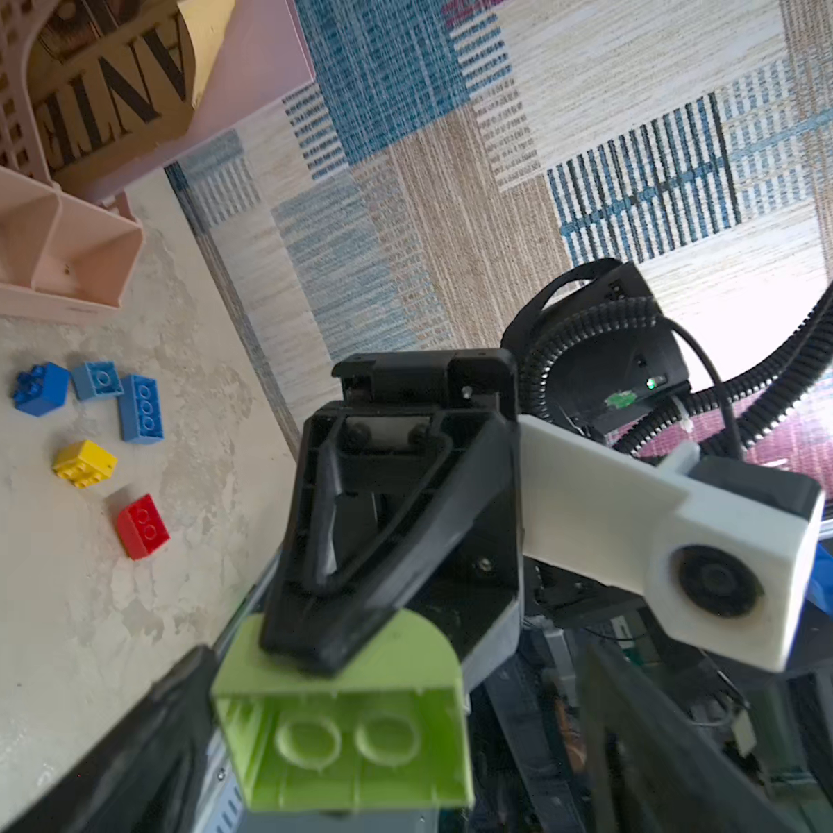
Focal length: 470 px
Please indicate whether the robot's gripper is to the left or right of the light blue brick near <94, 374> in the image.
right
State whether the yellow brick near <85, 464> appears to the right or left of the fingertips in the image.
left
Does pushing the gripper 20cm ahead make its fingertips overshoot the light blue brick near <94, 374>?
no
